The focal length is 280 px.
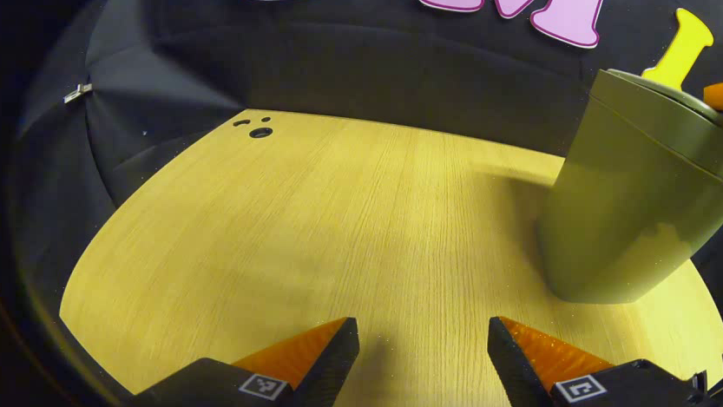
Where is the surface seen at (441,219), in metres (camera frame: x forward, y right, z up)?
(0.401, 0.118, -0.027)

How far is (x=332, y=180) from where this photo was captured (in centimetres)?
46.6

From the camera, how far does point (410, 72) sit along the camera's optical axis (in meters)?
0.503

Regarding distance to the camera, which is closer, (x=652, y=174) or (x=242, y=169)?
(x=652, y=174)

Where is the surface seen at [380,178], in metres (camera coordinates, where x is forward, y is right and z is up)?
(0.478, 0.032, 0.049)

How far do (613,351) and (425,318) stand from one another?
26.2 centimetres

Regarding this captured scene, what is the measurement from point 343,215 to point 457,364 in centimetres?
26.7

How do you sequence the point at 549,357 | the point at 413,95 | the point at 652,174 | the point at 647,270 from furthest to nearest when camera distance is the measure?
the point at 413,95, the point at 647,270, the point at 652,174, the point at 549,357

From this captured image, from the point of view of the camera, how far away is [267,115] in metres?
0.692

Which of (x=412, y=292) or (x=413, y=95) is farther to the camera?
(x=413, y=95)

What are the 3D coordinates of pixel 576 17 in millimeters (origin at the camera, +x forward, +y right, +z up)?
(274, 359, 390)

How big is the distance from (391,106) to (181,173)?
0.471 metres

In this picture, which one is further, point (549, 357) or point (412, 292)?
point (412, 292)

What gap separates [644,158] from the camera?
13.7 centimetres

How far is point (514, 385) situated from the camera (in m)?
0.082

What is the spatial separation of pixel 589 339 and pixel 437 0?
2.147ft

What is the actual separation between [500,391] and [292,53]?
0.735m

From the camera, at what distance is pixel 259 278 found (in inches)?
11.91

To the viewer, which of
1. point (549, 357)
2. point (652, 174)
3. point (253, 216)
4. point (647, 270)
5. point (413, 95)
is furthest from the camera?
point (413, 95)

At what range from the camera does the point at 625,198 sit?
16.6cm

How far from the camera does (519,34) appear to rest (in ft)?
1.178

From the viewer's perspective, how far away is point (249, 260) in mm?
322

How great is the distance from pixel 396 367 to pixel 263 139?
1.803ft
